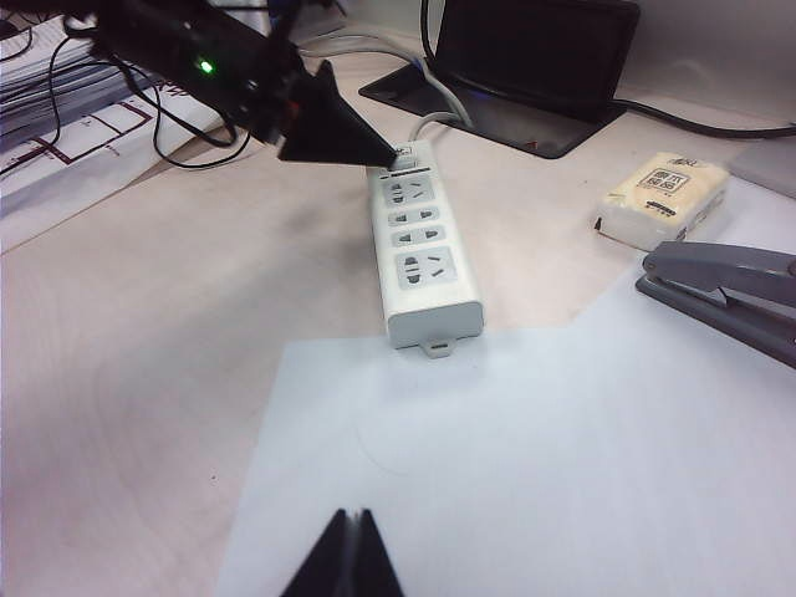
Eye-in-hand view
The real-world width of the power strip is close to 5 cm.
